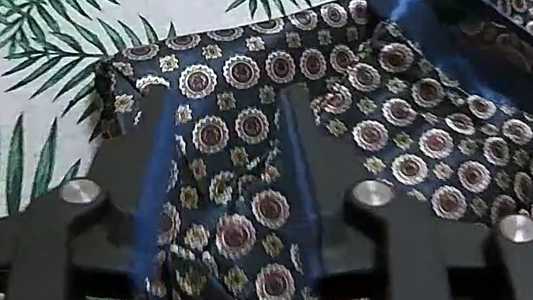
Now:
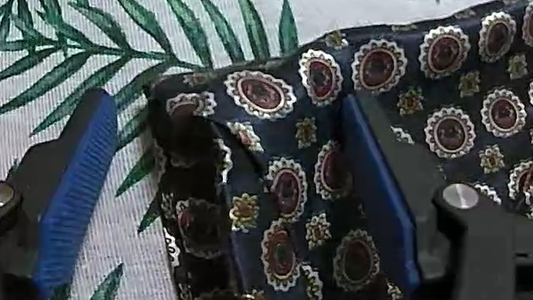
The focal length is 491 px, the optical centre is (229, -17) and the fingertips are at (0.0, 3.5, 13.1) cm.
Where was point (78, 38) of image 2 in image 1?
[55, 49]
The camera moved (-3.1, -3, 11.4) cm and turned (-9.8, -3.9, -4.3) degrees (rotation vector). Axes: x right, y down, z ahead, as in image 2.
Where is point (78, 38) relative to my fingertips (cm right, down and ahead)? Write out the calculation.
In image 1: (55, 49)
Lens distortion: small
Without the rotation = (55, 49) rotated by (9.8, 3.9, 4.3) degrees = (92, -47)
Shift in y = -47 − 38 = -85 px
Pixels from centre = -47 − (-17) = -30 px
Depth = (focal length × move down − pixels from centre × move ahead) / shift = (491 × (-3) − (-30) × 11.4) / (-85) = (-1473 − (-342)) / (-85) = -1131 / (-85) = 13.3 cm
Right of the camera = (x − centre x) × depth / focal length = (78 − 229) × 13.3 / 491 = -4.1 cm
Down from the camera = (y − centre y) × depth / focal length = (38 − (-17)) × 13.3 / 491 = 1.5 cm
Offset = (right, down, depth) − fingertips = (-4.1, 1.5, 13.3) − (0.0, 3.5, 13.1) = (-4.1, -2.0, 0.2) cm
Between the fingers? maybe
